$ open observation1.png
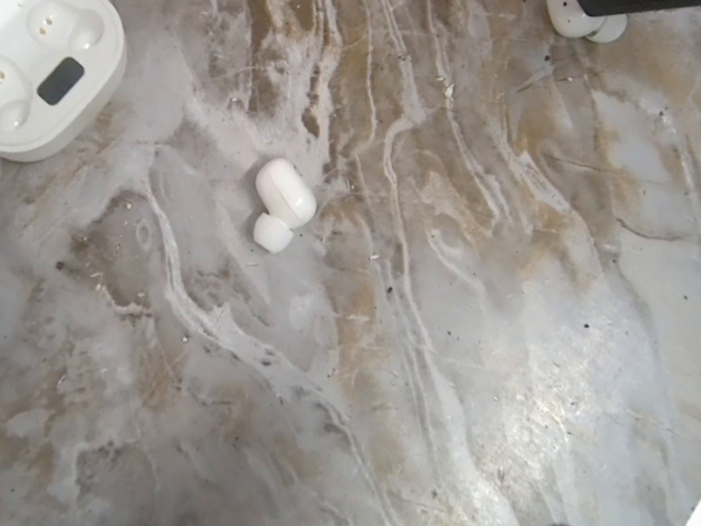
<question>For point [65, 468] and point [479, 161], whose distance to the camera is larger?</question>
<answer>Point [479, 161]</answer>
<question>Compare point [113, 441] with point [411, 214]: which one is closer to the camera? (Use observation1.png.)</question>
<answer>Point [113, 441]</answer>
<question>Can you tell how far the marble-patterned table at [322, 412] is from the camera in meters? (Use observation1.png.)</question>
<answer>0.182 m</answer>
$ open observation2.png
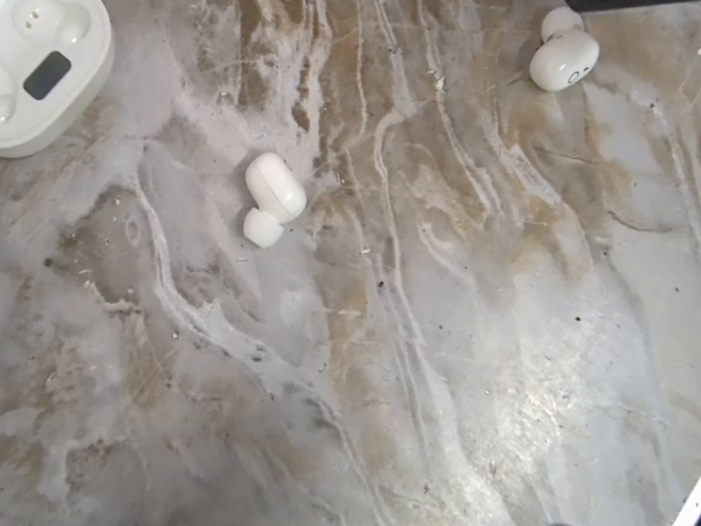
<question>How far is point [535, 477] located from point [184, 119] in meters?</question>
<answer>0.151 m</answer>
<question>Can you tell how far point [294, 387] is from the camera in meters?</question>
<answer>0.181 m</answer>
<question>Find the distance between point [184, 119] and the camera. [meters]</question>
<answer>0.189 m</answer>
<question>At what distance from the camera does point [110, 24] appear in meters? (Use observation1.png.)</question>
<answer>0.174 m</answer>
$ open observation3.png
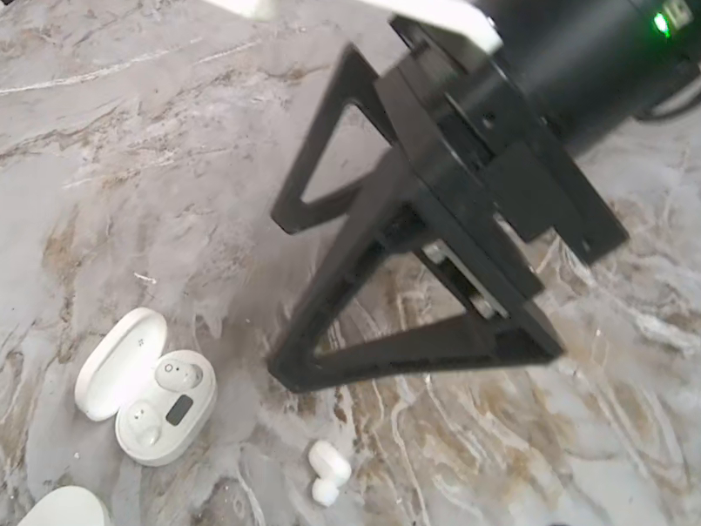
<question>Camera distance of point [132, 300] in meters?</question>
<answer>0.350 m</answer>
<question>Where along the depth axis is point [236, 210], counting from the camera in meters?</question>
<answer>0.394 m</answer>
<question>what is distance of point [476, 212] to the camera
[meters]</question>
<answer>0.143 m</answer>
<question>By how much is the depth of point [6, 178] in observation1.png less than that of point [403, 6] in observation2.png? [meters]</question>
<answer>0.034 m</answer>
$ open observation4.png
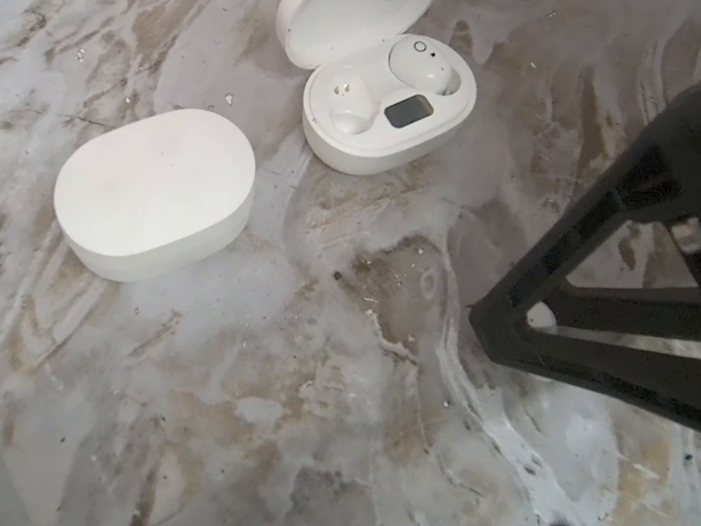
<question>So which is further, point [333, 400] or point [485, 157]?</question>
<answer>Point [485, 157]</answer>
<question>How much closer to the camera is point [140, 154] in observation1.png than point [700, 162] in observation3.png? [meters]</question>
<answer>0.222 m</answer>
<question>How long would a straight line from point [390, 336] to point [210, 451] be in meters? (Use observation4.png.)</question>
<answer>0.061 m</answer>
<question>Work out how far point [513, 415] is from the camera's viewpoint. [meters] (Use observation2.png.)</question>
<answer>0.192 m</answer>
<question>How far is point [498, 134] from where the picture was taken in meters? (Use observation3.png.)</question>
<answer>0.156 m</answer>
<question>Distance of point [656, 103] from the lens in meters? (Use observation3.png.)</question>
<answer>0.185 m</answer>
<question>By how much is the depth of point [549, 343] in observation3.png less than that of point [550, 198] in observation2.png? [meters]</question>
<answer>0.044 m</answer>
